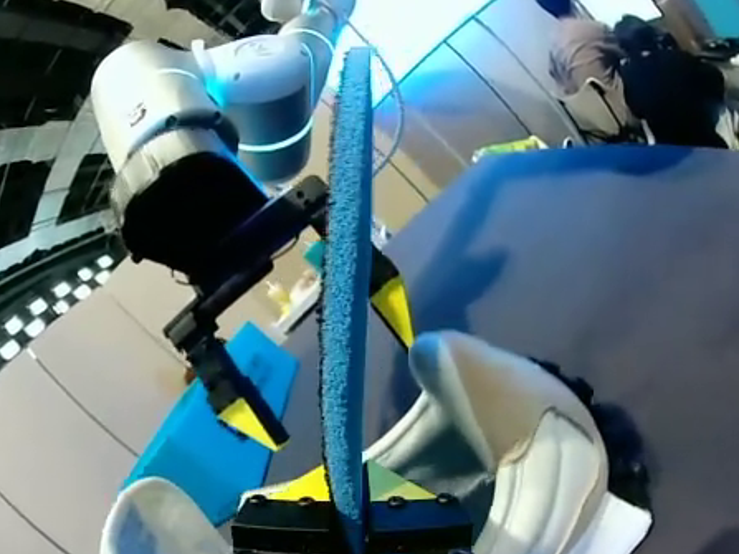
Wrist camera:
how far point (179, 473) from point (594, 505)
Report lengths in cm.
Just about 44 centimetres.

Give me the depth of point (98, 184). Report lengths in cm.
470 centimetres.

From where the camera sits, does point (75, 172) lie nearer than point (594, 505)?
No.

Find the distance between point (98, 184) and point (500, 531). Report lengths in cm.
Approximately 691 centimetres.

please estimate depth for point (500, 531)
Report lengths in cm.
Maybe 6 centimetres.

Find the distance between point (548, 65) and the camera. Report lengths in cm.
153 centimetres.

